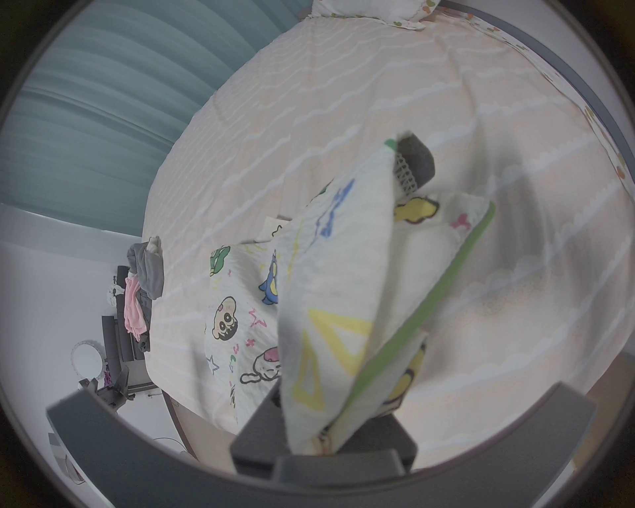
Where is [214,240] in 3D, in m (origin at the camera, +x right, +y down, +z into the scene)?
(-0.199, -0.026, 0.301)

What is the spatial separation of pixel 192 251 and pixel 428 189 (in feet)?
1.47

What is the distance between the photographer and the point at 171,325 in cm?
39.1

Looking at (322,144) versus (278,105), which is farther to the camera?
(278,105)

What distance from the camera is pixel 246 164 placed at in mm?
286

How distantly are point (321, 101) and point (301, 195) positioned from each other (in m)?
0.17

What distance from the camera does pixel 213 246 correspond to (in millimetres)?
299

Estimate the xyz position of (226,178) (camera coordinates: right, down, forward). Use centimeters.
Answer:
(-18.8, -15.7, 31.2)

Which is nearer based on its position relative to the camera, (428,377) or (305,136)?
(428,377)

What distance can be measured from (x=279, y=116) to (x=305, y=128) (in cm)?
9.6

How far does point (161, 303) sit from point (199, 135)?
66.4 cm

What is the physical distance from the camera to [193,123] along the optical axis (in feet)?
2.21

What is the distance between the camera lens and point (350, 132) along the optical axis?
0.616ft

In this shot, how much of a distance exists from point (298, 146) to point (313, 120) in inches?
2.00

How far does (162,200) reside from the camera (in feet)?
2.08

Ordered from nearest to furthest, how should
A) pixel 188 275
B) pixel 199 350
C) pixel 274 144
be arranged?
pixel 274 144 < pixel 199 350 < pixel 188 275

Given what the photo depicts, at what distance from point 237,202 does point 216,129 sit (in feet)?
1.28

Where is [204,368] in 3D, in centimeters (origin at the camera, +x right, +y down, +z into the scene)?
(-24.1, 24.5, 28.4)

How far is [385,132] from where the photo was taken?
163 mm

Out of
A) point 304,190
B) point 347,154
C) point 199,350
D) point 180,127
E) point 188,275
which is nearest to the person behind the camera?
point 347,154

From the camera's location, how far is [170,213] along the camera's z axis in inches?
20.02

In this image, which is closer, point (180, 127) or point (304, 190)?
point (304, 190)

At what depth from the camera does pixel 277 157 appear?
0.804ft
